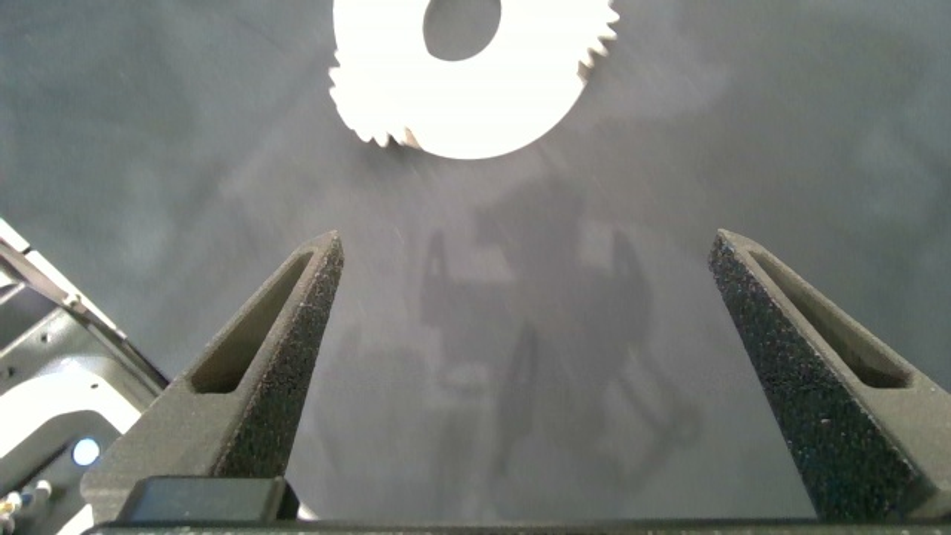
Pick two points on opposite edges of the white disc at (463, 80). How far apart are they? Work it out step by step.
True size ≈ 14.3 cm
Edge pixels: (332, 80), (586, 80)
Size in pixels = 586 - 332 = 254 px
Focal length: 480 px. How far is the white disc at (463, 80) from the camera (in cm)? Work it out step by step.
Depth = focal length × true size / size in pixels = 480 × 14.3 / 254 = 27.0 cm
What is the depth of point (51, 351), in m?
0.34
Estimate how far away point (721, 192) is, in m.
0.27
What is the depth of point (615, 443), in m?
0.29
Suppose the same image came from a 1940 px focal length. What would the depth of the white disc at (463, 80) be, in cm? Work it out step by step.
Depth = focal length × true size / size in pixels = 1940 × 14.3 / 254 = 109.2 cm
